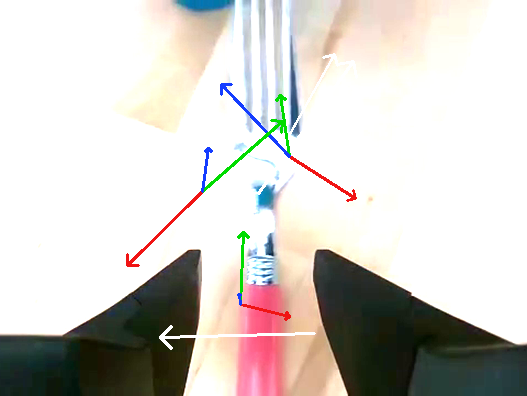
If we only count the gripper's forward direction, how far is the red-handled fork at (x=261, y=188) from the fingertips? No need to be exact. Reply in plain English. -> The red-handled fork at (x=261, y=188) is 29 millimetres ahead.
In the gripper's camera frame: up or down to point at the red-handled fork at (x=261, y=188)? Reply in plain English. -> Looks like up.
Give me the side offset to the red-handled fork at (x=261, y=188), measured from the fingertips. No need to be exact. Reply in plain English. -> Estimate: 4 millimetres right.
